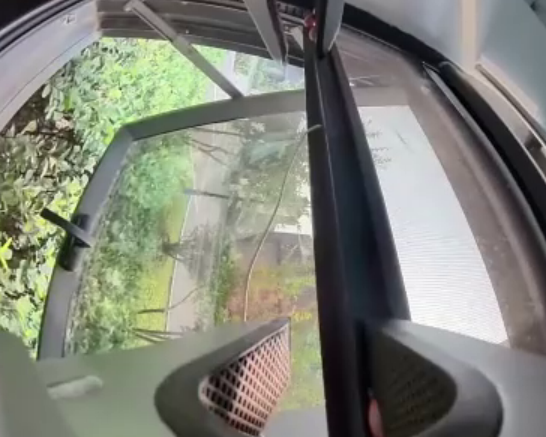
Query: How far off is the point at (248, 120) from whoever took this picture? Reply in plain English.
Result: The camera is 51.5 centimetres from the point at (248, 120).
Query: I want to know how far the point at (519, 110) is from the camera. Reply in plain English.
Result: Roughly 25.9 centimetres from the viewpoint.
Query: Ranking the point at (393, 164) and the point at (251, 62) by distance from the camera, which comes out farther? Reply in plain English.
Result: The point at (251, 62) is further.
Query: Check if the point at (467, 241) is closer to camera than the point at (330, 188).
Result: nope
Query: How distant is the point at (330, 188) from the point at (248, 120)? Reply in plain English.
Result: ~45.5 centimetres
